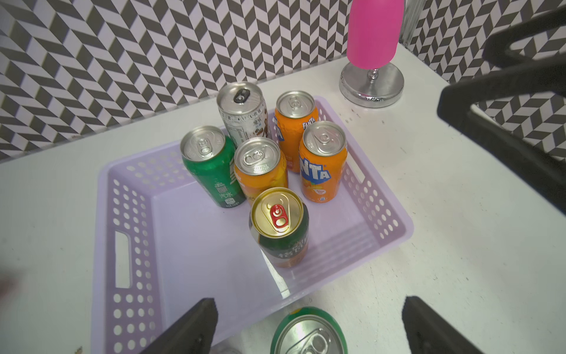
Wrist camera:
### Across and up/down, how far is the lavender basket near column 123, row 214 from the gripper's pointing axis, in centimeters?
left: 23.9 centimeters; down: 5.9 centimeters

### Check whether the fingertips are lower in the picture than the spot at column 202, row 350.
no

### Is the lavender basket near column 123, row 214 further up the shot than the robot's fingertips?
yes

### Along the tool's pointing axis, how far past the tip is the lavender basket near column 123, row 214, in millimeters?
approx. 161 millimeters

